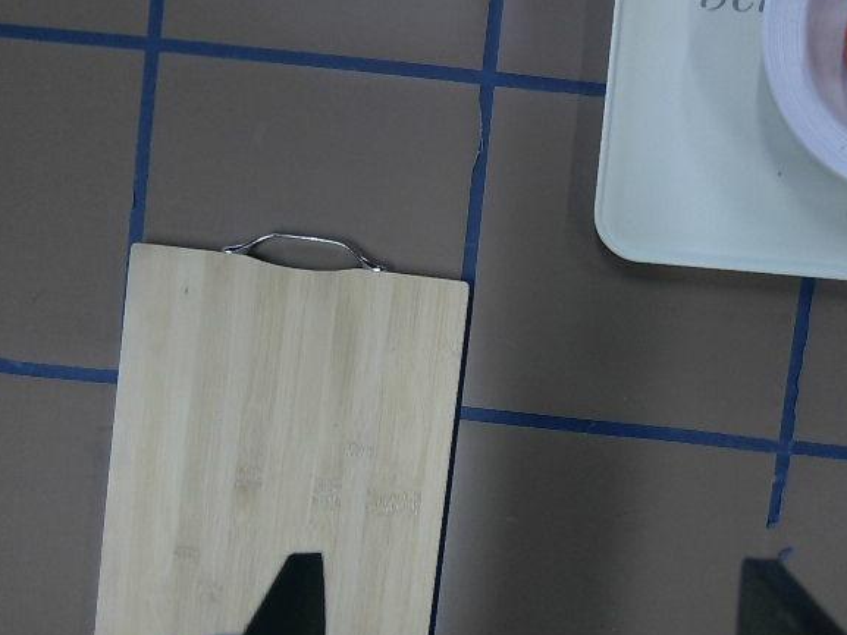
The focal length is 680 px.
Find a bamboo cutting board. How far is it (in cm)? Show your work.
Pixel: (285, 417)
Endpoints: (111, 469), (442, 504)
Size in the image = sqrt((442 - 111)**2 + (504 - 469)**2) = 333 px
Real size ~ 23.6 cm
Distance from the camera = focal length * real size / size in the image = 680 * 23.6 / 333 = 48.2 cm
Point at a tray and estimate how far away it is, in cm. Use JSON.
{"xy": [709, 182], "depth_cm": 47.7}
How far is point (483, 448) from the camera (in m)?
0.49
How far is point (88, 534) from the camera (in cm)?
49.7
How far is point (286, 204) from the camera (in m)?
0.48
